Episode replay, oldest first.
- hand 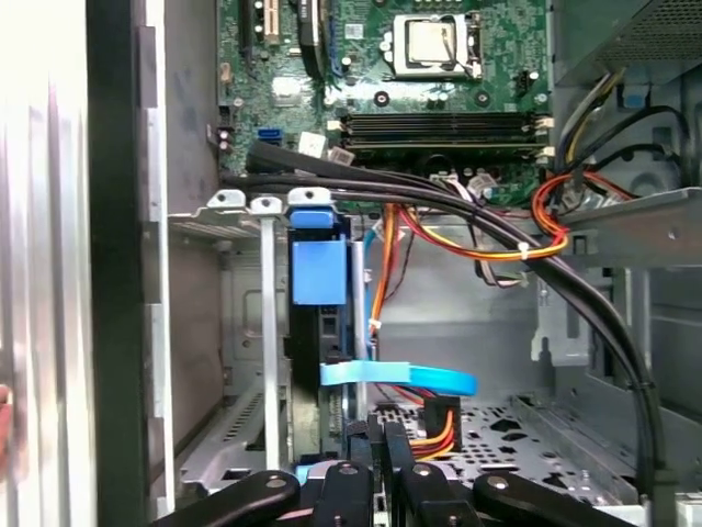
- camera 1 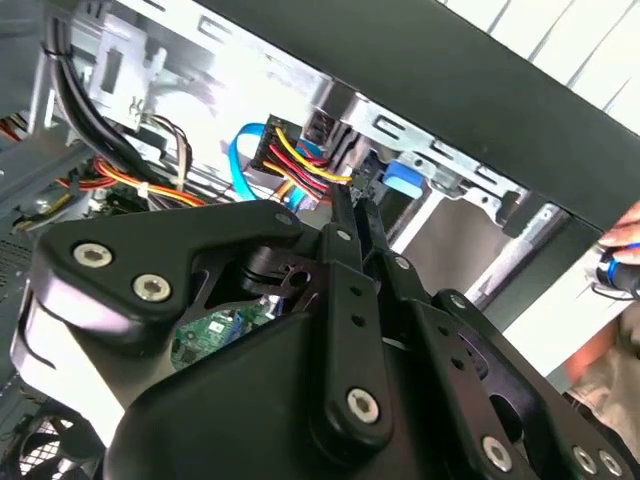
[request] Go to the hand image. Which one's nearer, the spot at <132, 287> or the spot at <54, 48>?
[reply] the spot at <132, 287>
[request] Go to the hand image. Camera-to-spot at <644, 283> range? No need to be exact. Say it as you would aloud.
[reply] two hundred twenty-one millimetres
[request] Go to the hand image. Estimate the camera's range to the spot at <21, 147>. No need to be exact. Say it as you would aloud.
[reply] three hundred thirty-two millimetres
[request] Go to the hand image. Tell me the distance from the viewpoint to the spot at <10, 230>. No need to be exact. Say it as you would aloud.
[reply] three hundred thirty-two millimetres
